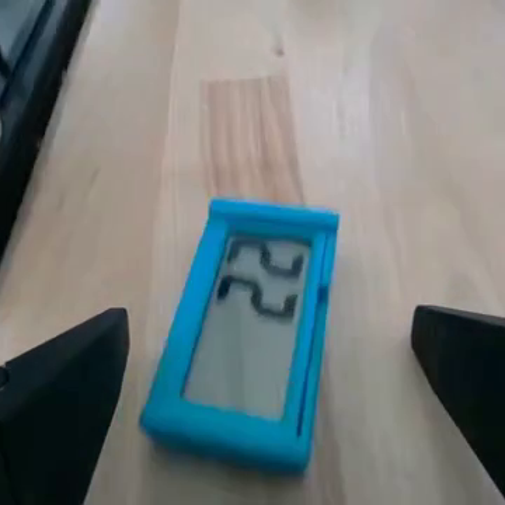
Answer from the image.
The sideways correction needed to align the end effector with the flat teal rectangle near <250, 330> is 0.007 m left.
